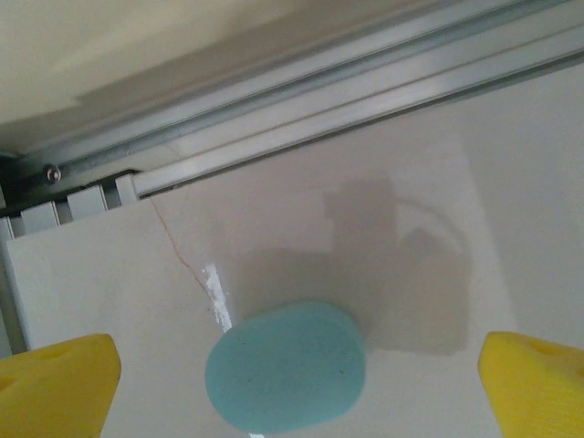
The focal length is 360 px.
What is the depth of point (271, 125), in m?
0.162
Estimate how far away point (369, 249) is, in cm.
14.6
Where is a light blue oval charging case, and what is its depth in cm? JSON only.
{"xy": [286, 367], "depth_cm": 12.8}
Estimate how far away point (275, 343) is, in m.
0.129
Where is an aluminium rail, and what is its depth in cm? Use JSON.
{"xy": [302, 109], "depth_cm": 15.9}
